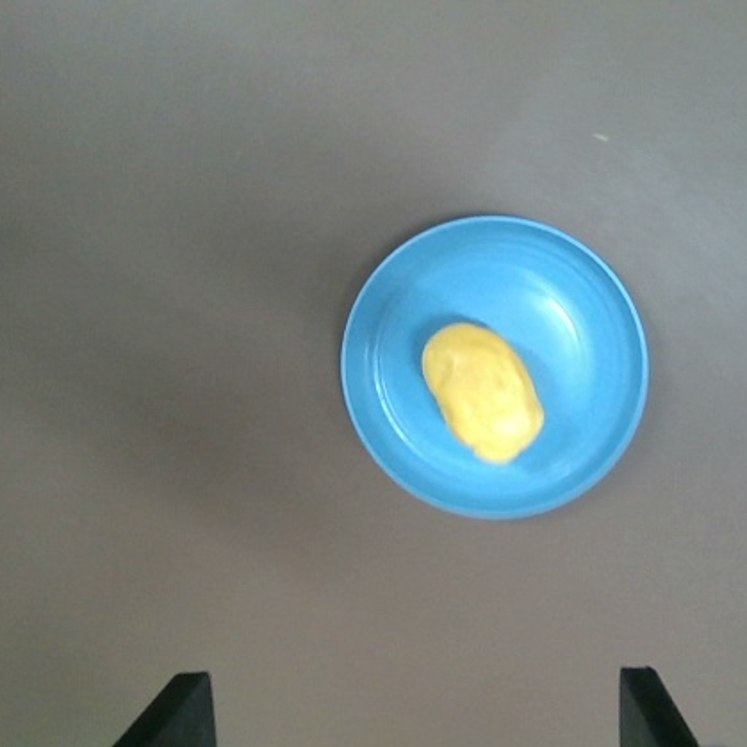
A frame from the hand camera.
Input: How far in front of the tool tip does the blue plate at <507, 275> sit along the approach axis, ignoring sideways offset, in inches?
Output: About 11.2 in along the axis.
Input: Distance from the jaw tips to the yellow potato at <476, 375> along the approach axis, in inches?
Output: About 10.2 in along the axis.
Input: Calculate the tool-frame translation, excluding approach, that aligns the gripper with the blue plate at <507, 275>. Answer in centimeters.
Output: It's 4.1 cm right and 12.5 cm up.
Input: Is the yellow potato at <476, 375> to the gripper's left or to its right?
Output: Right, I think.
